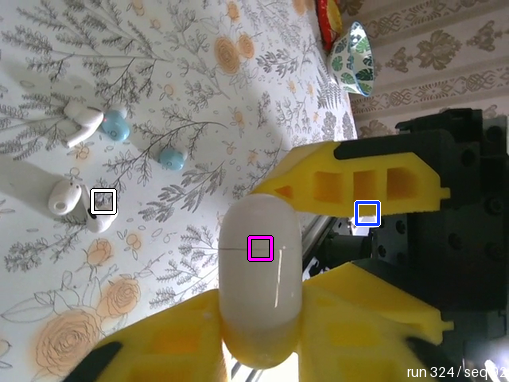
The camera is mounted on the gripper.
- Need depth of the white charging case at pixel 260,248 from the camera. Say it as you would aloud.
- Seven centimetres
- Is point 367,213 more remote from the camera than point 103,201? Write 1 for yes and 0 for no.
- 0
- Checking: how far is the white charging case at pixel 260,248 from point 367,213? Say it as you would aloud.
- Five centimetres
